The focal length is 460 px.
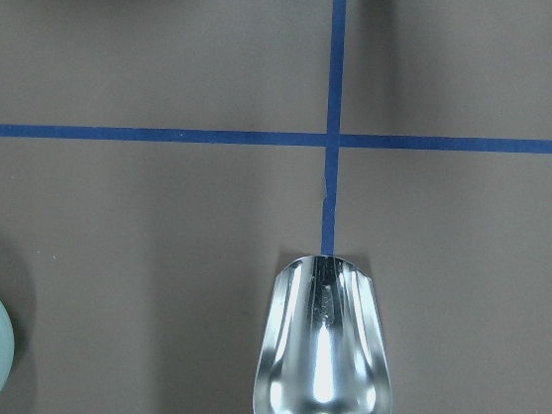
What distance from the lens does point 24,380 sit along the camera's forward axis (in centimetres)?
37.8

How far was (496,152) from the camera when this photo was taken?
0.344m

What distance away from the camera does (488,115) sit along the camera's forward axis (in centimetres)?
34.4

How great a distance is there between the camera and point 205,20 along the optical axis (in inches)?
14.18

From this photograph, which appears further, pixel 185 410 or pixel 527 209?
pixel 185 410

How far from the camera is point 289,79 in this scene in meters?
0.356

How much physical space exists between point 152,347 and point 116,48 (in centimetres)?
24.1

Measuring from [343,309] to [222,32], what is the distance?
0.232m

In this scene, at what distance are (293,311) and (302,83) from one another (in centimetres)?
17.4

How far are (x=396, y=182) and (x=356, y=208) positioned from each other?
0.037 meters

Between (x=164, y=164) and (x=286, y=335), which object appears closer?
(x=286, y=335)

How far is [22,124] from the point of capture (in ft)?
1.228

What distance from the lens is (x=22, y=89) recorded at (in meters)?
0.373

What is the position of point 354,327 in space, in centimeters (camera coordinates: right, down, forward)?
(5.8, 8.9, 33.5)

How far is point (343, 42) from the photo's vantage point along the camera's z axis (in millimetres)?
352

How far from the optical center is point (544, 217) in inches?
13.49

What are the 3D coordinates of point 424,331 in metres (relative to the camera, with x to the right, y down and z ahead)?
(0.115, 0.096, 0.352)

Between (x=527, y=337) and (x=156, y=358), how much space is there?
0.291 m

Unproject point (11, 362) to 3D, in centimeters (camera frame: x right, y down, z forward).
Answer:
(-21.0, 12.3, 36.3)

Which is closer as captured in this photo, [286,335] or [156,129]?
[286,335]

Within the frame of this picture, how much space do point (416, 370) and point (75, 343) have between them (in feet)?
0.900
